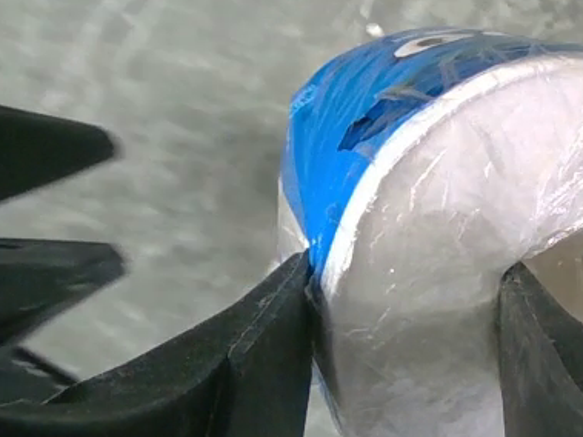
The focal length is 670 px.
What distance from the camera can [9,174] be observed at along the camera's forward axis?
0.288 meters

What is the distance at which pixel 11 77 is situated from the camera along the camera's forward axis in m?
0.464

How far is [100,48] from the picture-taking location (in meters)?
0.426

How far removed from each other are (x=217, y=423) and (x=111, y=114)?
1.195ft

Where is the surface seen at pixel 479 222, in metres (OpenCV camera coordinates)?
(0.036, 0.001, 0.123)

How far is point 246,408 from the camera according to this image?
9.5cm

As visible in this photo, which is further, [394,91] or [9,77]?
[9,77]

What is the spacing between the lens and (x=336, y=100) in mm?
160

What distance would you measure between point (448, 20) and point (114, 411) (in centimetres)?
28.8

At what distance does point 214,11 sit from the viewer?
1.262 feet

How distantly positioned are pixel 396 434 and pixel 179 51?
1.012ft

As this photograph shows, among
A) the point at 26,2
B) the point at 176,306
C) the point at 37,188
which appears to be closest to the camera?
the point at 37,188

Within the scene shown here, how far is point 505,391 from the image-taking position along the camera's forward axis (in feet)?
0.394

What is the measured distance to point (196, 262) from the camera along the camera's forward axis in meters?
0.401

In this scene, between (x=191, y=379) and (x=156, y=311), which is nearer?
(x=191, y=379)

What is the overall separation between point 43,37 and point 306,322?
37.4cm

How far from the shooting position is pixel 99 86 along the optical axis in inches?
16.89

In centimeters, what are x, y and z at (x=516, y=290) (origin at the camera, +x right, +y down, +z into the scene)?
(4.0, 1.3, 11.5)

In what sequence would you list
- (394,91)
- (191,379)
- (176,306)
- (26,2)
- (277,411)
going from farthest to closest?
1. (26,2)
2. (176,306)
3. (394,91)
4. (277,411)
5. (191,379)

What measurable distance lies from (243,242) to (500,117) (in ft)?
0.902

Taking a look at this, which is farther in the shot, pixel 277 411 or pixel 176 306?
pixel 176 306

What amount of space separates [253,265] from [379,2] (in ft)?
0.516

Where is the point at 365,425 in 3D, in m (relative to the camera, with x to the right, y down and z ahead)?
(0.015, 0.041, 0.135)
